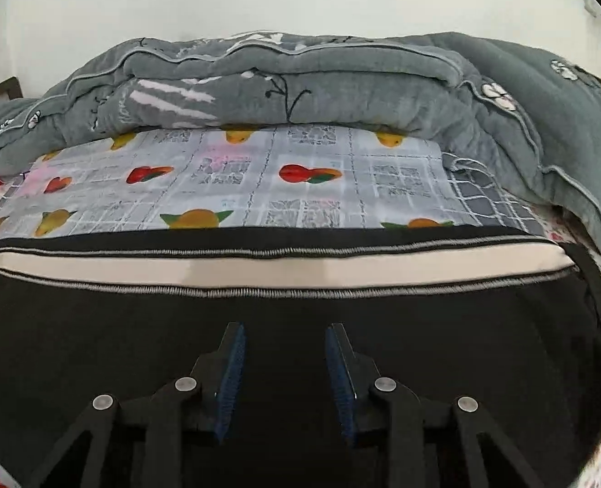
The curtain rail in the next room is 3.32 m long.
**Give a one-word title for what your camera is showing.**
Bedding

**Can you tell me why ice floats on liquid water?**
Ice floats because water expands as it freezes, making ice less dense than liquid water.

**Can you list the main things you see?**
Grey quilt, fruit-print sheet, black fabric with a pale band, white wall, gripper fingers

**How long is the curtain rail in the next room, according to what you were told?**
3.32 m

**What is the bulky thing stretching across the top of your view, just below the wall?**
It is a thick grey quilt or blanket, bunched up and folded.

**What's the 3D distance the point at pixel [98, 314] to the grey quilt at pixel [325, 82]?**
40.6 centimetres.

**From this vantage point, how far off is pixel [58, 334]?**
15.2 centimetres.

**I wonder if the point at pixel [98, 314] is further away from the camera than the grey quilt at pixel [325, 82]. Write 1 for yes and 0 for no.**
0

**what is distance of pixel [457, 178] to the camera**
36.6 centimetres.

